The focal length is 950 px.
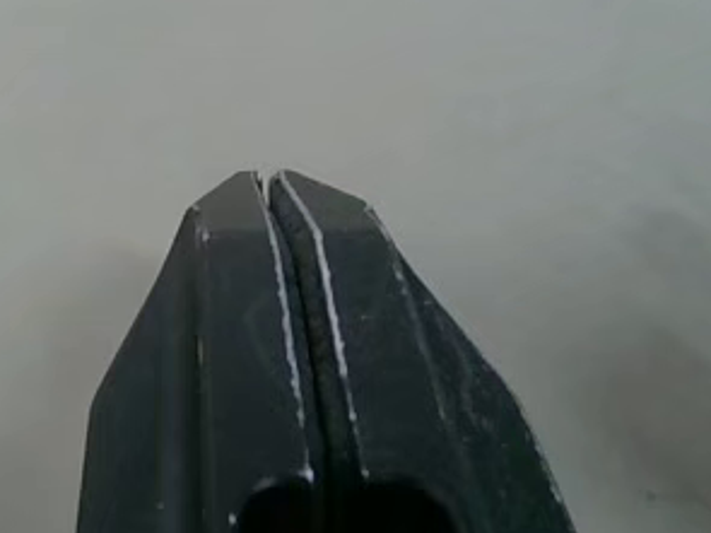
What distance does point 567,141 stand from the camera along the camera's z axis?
0.134 m

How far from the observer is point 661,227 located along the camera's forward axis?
128mm

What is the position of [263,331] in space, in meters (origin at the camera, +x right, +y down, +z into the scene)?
(-0.007, 0.004, 0.068)

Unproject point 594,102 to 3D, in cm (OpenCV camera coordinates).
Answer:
(3.3, -2.4, 14.0)

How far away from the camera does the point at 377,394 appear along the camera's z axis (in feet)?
0.216

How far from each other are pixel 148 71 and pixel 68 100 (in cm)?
1.2

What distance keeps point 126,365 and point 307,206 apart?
0.023 m

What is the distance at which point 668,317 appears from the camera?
12.1 centimetres

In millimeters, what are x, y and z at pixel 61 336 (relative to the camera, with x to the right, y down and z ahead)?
(-32, 8, 103)

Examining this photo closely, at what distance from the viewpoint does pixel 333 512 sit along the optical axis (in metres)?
0.064

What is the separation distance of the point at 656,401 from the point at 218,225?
6.0 centimetres

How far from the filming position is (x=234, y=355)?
0.066m

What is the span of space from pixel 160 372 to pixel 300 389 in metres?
0.011

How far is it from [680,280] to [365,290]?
0.208 ft

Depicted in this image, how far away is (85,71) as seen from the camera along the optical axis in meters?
0.124

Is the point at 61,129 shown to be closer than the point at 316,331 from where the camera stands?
No

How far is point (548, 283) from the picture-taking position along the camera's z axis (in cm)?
12.1

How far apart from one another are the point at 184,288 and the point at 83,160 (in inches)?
1.89

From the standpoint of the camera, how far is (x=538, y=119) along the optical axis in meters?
0.136

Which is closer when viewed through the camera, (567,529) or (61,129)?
(567,529)
